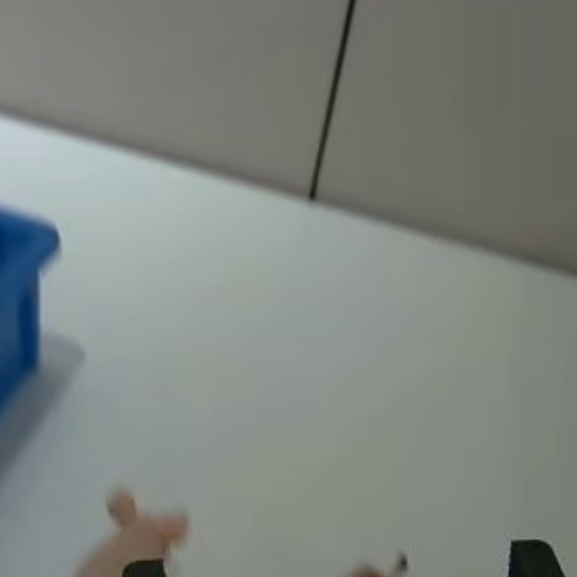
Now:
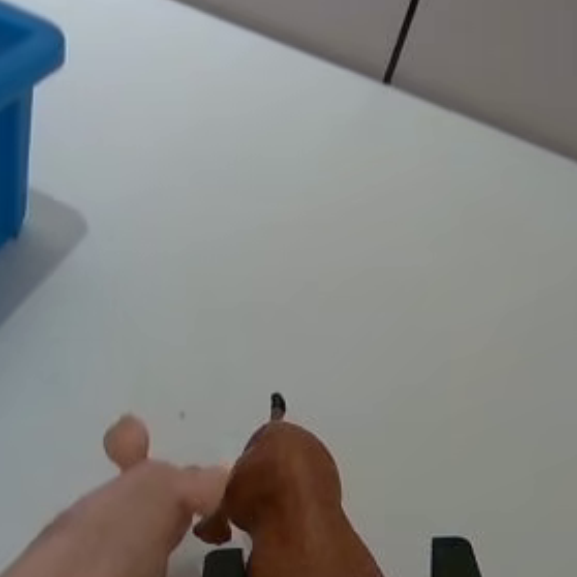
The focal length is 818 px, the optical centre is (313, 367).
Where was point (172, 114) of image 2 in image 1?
[142, 253]
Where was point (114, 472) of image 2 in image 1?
[117, 529]
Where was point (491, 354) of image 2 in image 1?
[392, 413]
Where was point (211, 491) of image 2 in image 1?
[180, 532]
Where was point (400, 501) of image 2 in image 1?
[323, 528]
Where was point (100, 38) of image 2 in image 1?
[81, 196]
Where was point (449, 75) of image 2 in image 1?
[361, 185]
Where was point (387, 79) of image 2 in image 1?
[313, 194]
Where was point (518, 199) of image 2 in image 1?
[417, 285]
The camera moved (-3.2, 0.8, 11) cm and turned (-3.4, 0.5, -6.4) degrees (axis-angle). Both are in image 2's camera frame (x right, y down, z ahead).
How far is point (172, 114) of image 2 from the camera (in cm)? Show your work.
Match in image 1: (142, 253)
Lens distortion: small
Corrected for the turn = (142, 253) rotated by (3.4, -0.5, 6.4) degrees = (149, 184)
Parallax in y = 184 - 114 = 70 px
Pixels from centre = 184 - 367 = -183 px
Depth = (focal length * move down - pixels from centre * move ahead) / parallax = (818 * 0.8 - (-183) * 11) / 70 = (654.4 - (-2013)) / 70 = 2667.4 / 70 = 38.1 cm
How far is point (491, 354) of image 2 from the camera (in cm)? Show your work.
Match in image 1: (392, 413)
Lens distortion: small
Corrected for the turn = (392, 413) rotated by (3.4, -0.5, 6.4) degrees = (382, 373)
Parallax in x = 382 - 491 = -109 px
Pixels from centre = 382 - 313 = 69 px
Depth = (focal length * move right - pixels from centre * move ahead) / parallax = (818 * (-3.2) - 69 * 11) / (-109) = (-2617.6 - 759) / (-109) = -3376.6 / (-109) = 31.0 cm
